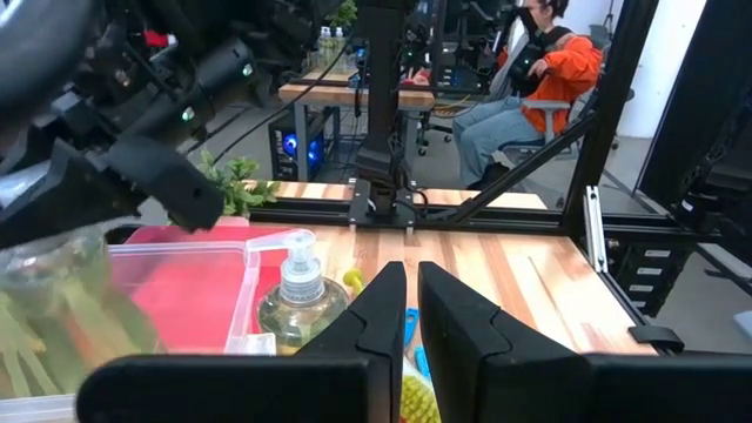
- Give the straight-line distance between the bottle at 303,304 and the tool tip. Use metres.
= 0.139
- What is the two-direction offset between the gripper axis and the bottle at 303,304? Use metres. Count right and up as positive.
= (-0.056, -0.075)
